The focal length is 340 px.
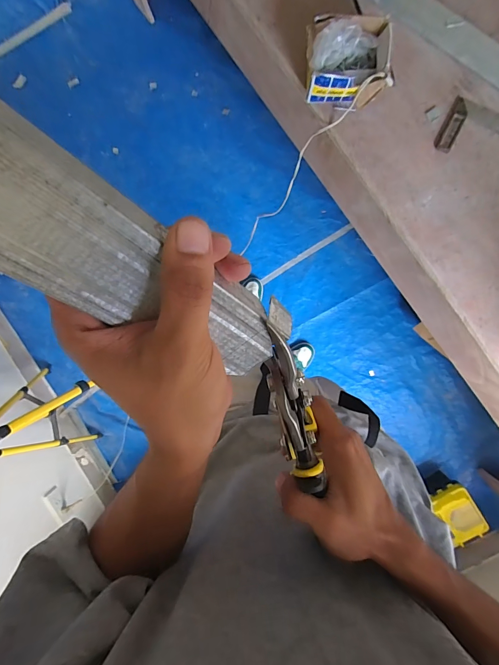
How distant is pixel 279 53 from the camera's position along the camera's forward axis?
70.1cm

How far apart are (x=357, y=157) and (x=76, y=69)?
1375mm

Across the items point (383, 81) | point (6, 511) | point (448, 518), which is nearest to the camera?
point (383, 81)

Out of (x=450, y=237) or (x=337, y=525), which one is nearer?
(x=337, y=525)

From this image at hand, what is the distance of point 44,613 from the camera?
24.1 cm

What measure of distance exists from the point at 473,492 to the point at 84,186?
1.840 m

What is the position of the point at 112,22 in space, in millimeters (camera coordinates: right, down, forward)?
(-555, -1258, 1387)

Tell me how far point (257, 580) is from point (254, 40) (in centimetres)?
96.1

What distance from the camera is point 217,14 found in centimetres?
83.2

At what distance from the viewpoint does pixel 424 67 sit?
694 mm

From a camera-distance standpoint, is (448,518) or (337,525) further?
(448,518)

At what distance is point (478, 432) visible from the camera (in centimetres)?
136.4

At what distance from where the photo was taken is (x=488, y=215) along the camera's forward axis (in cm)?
70.6

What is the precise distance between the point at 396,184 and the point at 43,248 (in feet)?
2.438

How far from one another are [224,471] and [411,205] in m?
0.632

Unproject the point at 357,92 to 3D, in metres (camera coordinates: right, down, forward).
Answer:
(0.202, -0.451, 0.646)

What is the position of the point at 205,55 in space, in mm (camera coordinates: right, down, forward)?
(-178, -1118, 1384)

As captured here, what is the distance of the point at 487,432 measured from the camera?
1.336 meters

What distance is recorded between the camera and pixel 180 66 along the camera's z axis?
1397mm

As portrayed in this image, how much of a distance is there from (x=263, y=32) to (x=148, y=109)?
35.61 inches

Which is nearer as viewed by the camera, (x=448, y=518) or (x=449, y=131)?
(x=449, y=131)

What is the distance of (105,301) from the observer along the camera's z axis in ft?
0.491

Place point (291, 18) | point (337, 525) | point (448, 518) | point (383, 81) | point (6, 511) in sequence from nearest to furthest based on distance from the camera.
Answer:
point (337, 525) < point (383, 81) < point (291, 18) < point (6, 511) < point (448, 518)
